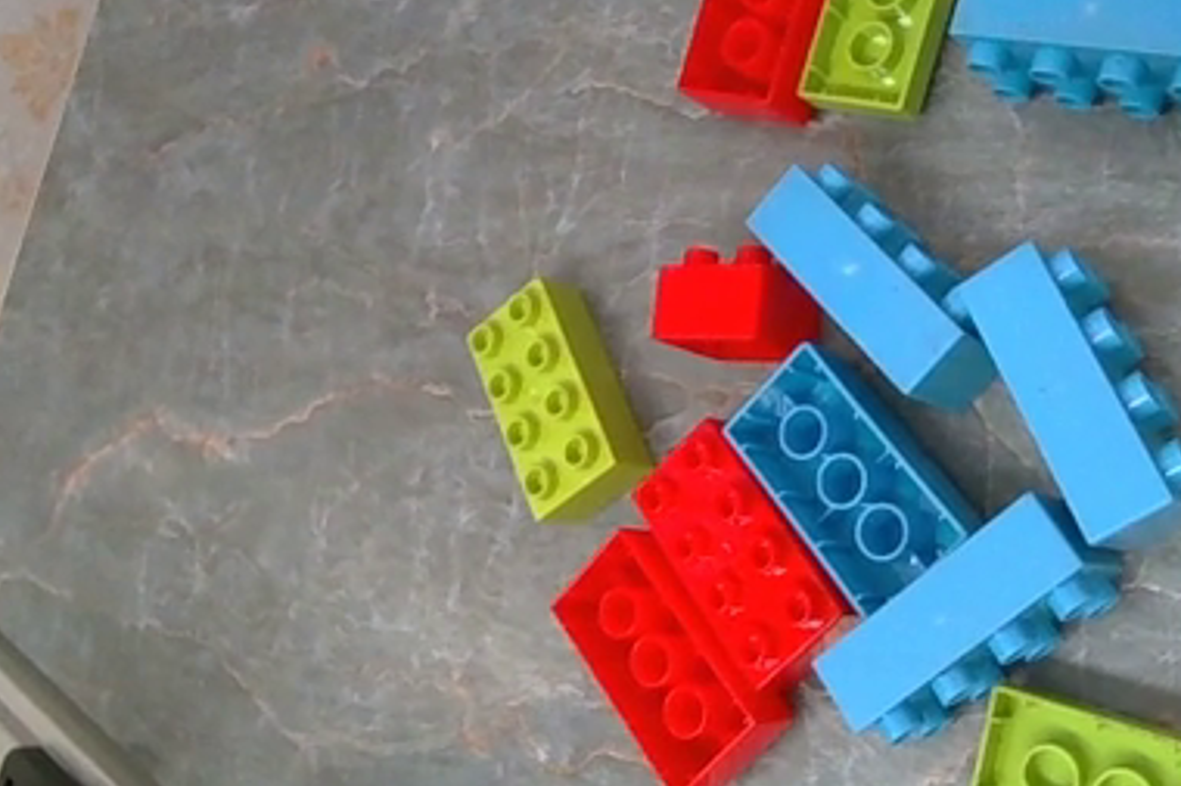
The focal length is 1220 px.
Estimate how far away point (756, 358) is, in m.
0.32
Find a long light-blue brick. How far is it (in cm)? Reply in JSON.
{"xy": [986, 610], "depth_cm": 25.2}
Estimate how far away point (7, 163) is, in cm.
61.2
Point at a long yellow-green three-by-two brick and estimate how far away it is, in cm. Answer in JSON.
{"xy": [573, 439], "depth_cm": 33.0}
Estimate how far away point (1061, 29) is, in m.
0.26
